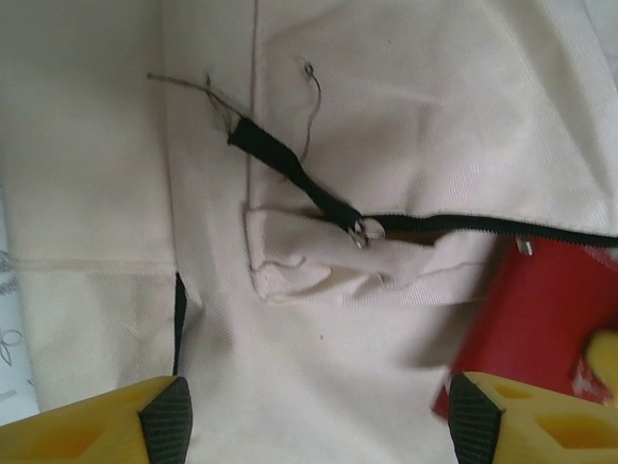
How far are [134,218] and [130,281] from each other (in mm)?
25

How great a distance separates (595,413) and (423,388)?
0.155 m

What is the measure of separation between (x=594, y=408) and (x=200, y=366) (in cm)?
14.1

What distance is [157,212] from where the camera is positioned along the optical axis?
163 millimetres

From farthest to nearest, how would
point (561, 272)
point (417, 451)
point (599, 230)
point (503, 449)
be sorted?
point (417, 451)
point (561, 272)
point (599, 230)
point (503, 449)

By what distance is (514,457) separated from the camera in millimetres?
64

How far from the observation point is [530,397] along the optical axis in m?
0.074

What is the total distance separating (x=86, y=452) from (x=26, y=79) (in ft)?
0.477

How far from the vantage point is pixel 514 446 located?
0.064 m

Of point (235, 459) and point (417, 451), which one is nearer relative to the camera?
point (235, 459)

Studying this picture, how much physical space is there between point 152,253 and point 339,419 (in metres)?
0.117

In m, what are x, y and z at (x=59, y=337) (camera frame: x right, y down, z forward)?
(-0.100, 0.042, 0.164)

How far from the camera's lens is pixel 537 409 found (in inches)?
2.77

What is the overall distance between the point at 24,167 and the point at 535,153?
194 millimetres

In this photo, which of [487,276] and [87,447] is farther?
[487,276]

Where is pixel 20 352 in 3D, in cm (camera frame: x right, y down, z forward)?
(-11.8, 5.0, 16.8)

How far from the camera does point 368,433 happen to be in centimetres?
20.2

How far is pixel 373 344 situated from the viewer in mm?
194

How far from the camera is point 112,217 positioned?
0.162 m

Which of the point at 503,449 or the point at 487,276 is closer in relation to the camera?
the point at 503,449

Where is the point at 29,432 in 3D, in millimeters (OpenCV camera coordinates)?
(-46, 33, 66)

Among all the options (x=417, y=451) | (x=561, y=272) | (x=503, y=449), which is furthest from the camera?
(x=417, y=451)

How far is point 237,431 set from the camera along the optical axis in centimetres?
18.3
